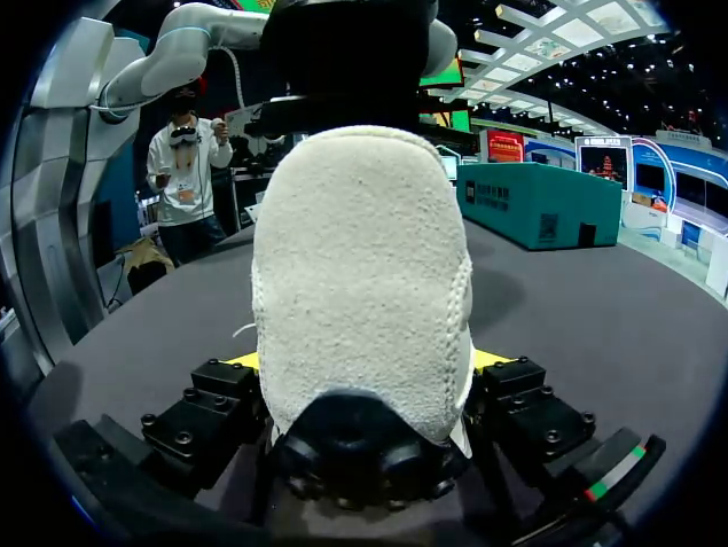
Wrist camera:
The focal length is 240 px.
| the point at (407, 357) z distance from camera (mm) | 55 |
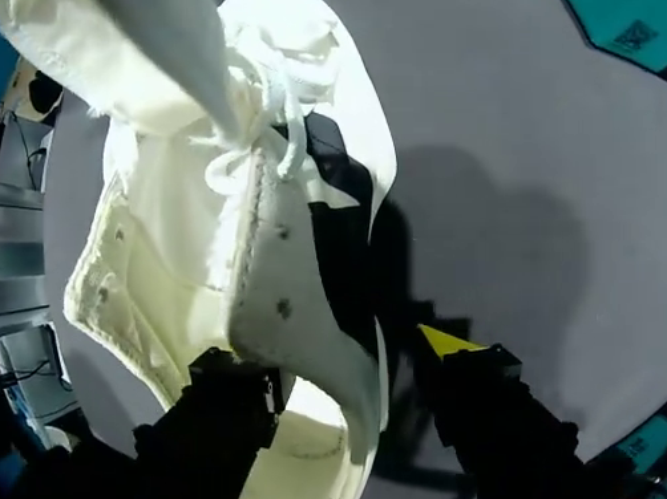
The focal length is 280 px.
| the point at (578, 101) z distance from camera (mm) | 124 |
